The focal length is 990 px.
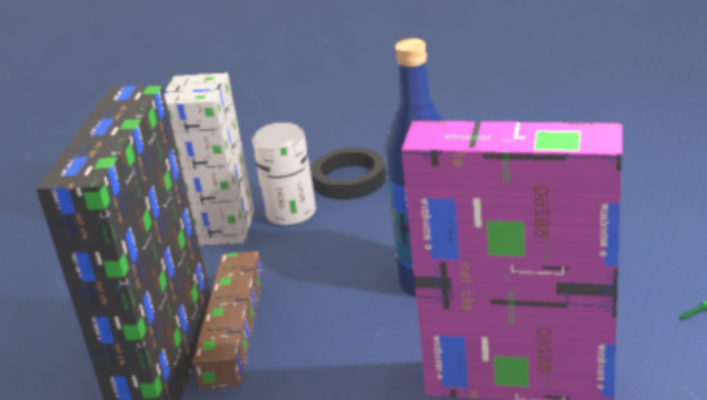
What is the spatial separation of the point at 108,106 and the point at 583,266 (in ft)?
1.58

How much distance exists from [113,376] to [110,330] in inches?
2.26

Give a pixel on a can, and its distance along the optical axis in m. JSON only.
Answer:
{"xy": [284, 174], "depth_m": 1.266}

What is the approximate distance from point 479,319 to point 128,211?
0.34 metres

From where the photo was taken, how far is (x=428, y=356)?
98.4 centimetres

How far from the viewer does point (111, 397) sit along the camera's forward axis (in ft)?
3.26

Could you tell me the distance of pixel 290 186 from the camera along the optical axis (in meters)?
1.28

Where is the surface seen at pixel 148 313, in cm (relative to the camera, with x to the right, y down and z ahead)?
(-19.4, 10.7, 96.8)

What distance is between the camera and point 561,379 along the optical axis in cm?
96.2

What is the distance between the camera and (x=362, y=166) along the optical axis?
4.656 ft

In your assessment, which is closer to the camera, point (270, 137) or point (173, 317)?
point (173, 317)

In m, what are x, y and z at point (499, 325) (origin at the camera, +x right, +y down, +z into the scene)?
(0.139, 0.119, 0.943)

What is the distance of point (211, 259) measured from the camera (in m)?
1.27

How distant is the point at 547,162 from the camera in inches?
32.89

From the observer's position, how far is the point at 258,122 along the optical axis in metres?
1.57

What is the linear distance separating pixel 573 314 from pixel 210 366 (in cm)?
38.0

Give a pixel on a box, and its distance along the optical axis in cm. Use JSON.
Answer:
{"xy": [211, 157], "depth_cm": 122.3}
